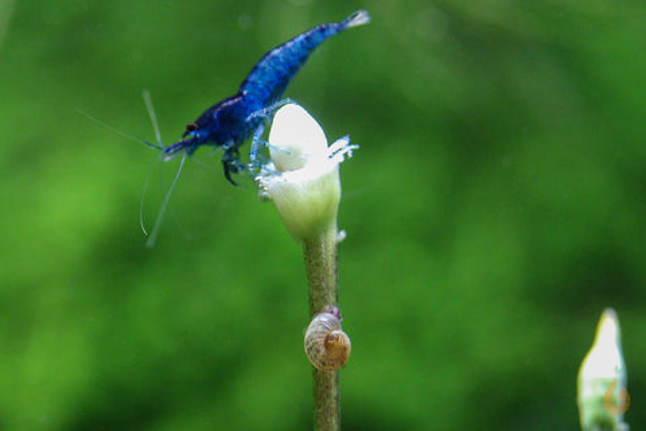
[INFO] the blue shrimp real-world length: 25 millimetres.
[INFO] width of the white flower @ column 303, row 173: 10 millimetres.
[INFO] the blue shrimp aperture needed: 4 millimetres.
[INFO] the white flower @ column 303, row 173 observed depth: 89 millimetres.
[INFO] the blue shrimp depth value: 93 millimetres.
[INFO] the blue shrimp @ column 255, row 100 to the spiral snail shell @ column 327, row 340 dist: 25 millimetres.
